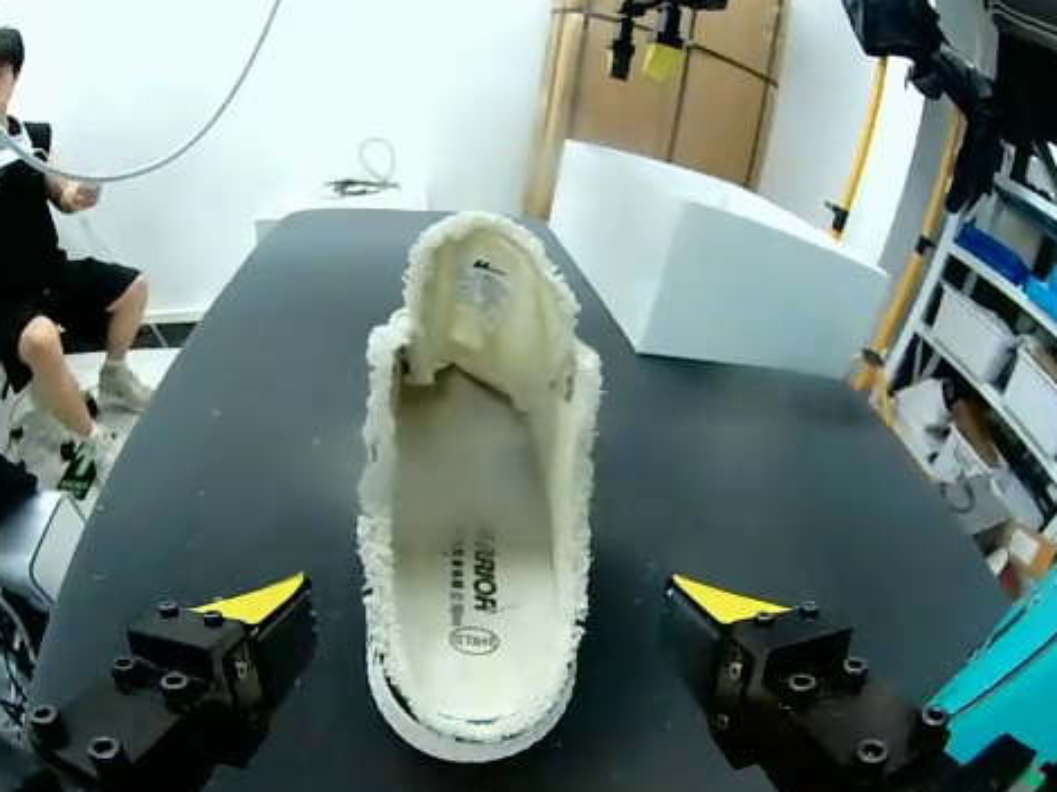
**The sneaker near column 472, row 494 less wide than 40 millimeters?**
no

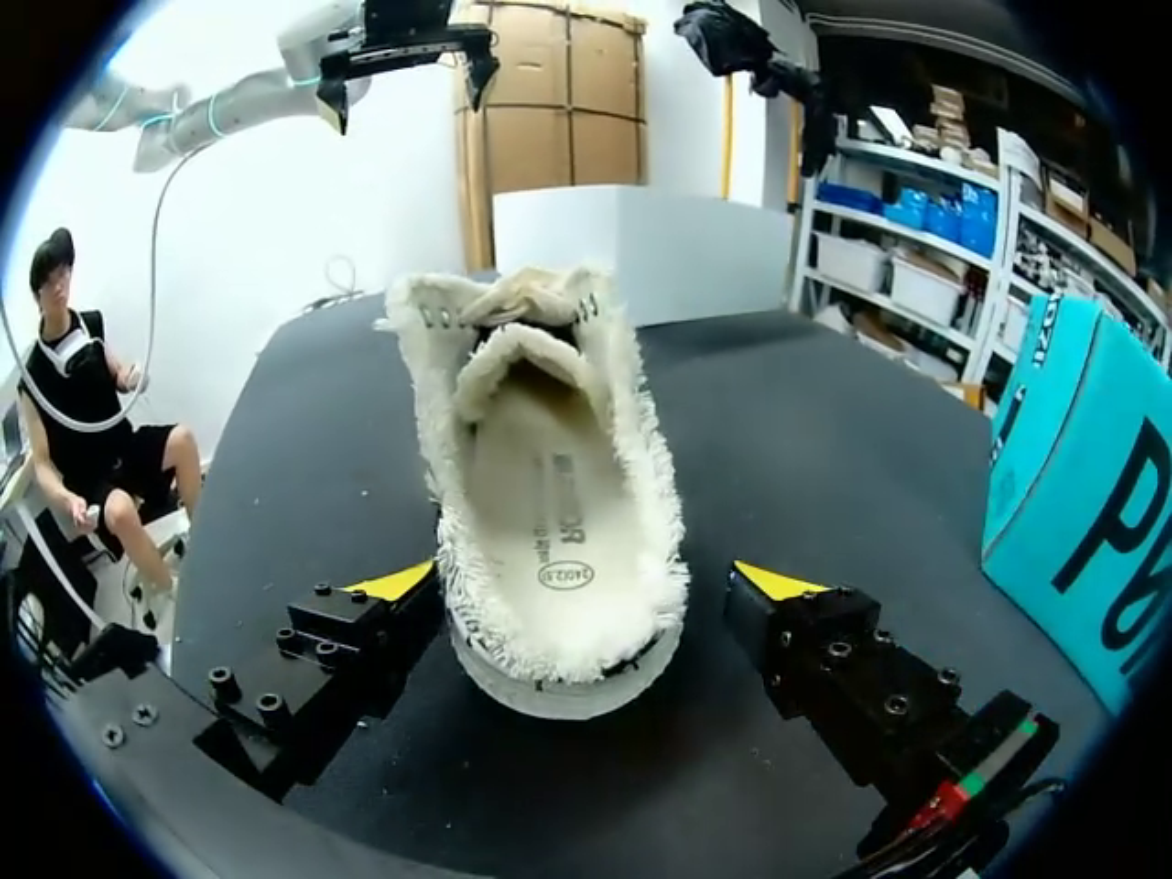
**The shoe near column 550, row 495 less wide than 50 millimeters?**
no

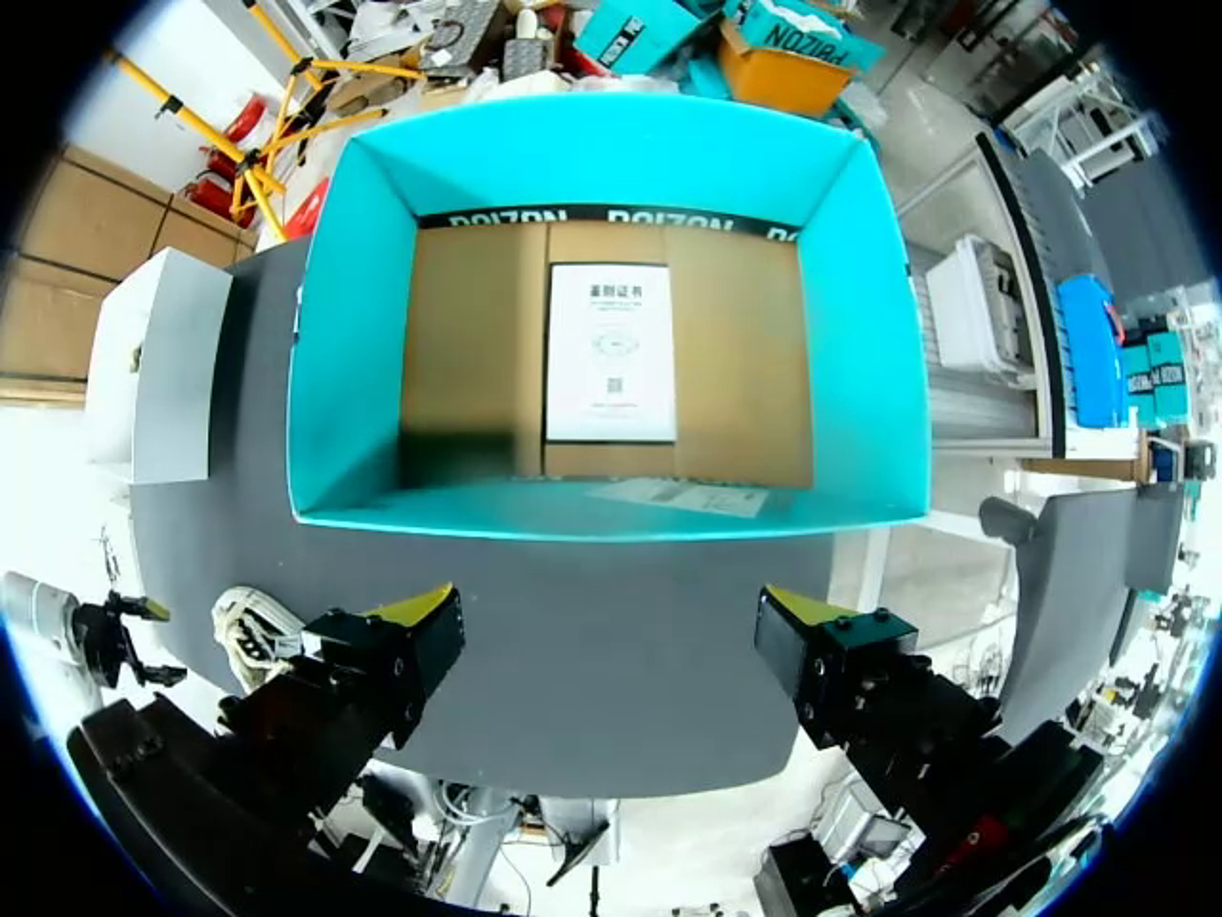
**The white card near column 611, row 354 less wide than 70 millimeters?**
no

